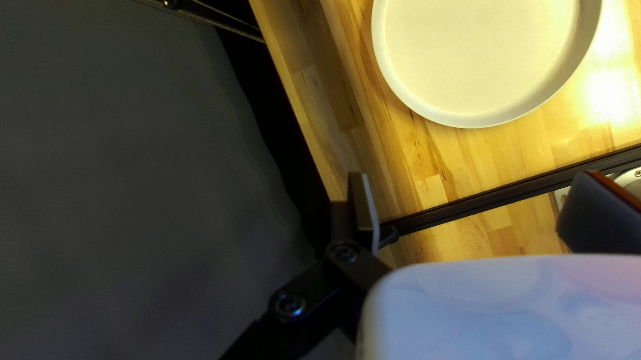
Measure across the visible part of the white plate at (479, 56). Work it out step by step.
Physical size ~ 22.5 cm
Edge pixels: (378, 64), (578, 64)
Size in pixels = 578 - 378 = 200 px
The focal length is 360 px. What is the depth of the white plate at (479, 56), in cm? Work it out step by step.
Distance = focal length * physical size / size in pixels = 360 * 22.5 / 200 = 40.5 cm
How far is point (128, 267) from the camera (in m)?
0.351
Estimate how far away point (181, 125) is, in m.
0.475
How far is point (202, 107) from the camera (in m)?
0.525
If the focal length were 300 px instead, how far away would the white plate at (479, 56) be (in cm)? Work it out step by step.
Distance = focal length * physical size / size in pixels = 300 * 22.5 / 200 = 33.8 cm
